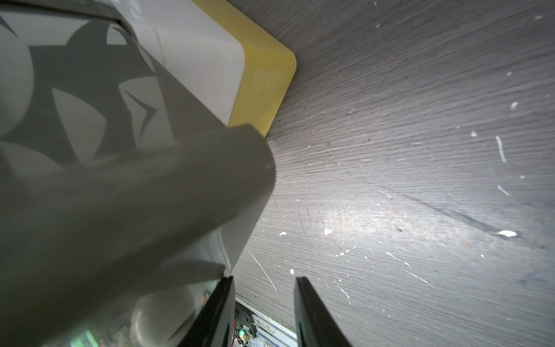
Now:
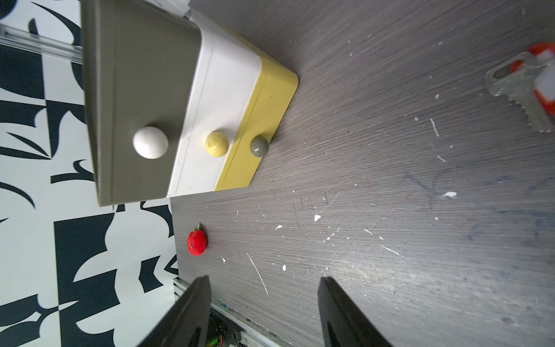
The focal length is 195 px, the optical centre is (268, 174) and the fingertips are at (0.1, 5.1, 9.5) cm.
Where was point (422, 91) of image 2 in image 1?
[490, 94]
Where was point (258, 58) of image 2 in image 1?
[238, 47]
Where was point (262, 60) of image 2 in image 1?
[244, 47]
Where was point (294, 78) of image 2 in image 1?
[291, 60]
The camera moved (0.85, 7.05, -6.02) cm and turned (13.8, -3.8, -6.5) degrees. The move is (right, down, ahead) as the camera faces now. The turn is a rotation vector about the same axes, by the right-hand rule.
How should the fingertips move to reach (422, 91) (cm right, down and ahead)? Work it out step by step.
Match in image 1: (490, 94)
Lens distortion: small
Corrected for the turn = (490, 94) rotated by (-13.8, 3.8, 6.5) degrees = (514, 167)
Disparity in x = 514 − 422 = 92 px
Pixels from centre = 514 − 268 = 246 px
Depth = (focal length × move right − pixels from centre × move ahead) ÷ disparity = (195 × 0.85 − 246 × (-6.02)) ÷ 92 = (165.75 − (-1480.92)) ÷ 92 = 1646.67 ÷ 92 = 17.9 cm
Right of the camera ≈ 14.2 cm
Down from the camera ≈ -7.2 cm
Offset = (right, down, depth) − fingertips = (14.2, -7.2, 17.9) − (0.1, 5.1, 9.5) = (14.1, -12.3, 8.4) cm
Between the fingers? no
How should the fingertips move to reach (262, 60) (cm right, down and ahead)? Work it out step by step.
Match in image 1: (244, 47)
Lens distortion: small
Corrected for the turn = (244, 47) rotated by (-13.8, 3.8, 6.5) degrees = (269, 105)
Disparity in y = 105 − 60 = 45 px
Pixels from centre = 105 − 174 = -69 px
Depth = (focal length × move down − pixels from centre × move ahead) ÷ disparity = (195 × 7.05 − (-69) × (-6.02)) ÷ 45 = (1374.75 − 415.38) ÷ 45 = 959.37 ÷ 45 = 21.3 cm
Right of the camera ≈ -0.6 cm
Down from the camera ≈ -11.7 cm
Offset = (right, down, depth) − fingertips = (-0.6, -11.7, 21.3) − (0.1, 5.1, 9.5) = (-0.7, -16.8, 11.8) cm
Between the fingers? no
